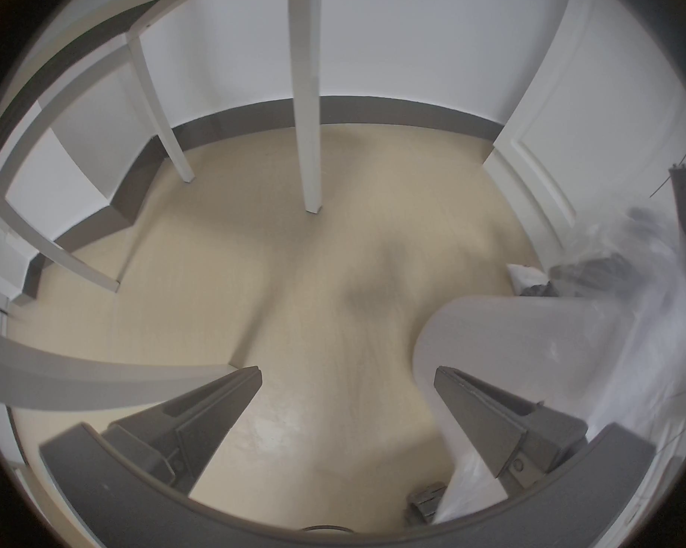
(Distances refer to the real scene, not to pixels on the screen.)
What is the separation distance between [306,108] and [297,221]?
208 mm

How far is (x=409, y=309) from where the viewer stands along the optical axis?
0.317m

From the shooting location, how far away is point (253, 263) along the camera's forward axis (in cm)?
32.7

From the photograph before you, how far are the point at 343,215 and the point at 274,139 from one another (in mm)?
351

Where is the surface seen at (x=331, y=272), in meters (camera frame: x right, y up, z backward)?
(-0.020, 0.003, -0.332)

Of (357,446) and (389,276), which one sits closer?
(357,446)

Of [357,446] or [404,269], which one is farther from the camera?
[404,269]

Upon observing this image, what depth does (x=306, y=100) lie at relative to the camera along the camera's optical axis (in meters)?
0.182

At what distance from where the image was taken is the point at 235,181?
40.2 cm

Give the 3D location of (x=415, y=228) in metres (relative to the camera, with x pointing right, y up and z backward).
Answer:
(0.153, 0.097, -0.384)

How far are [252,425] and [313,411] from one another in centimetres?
9.9

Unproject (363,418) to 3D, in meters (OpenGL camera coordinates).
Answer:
(0.030, -0.218, -0.245)

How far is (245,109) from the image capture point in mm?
411

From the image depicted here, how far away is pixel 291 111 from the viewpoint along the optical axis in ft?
1.499

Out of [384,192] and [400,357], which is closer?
[400,357]

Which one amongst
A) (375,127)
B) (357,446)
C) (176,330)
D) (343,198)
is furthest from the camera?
(375,127)

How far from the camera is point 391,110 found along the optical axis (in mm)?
503

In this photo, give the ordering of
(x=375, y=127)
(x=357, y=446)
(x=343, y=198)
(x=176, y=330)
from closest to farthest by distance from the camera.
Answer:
(x=357, y=446) → (x=176, y=330) → (x=343, y=198) → (x=375, y=127)

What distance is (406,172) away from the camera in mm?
453

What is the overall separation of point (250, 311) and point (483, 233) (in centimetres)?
53.3

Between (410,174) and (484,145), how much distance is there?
0.516m

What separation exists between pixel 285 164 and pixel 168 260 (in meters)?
0.352

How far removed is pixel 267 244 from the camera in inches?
13.55
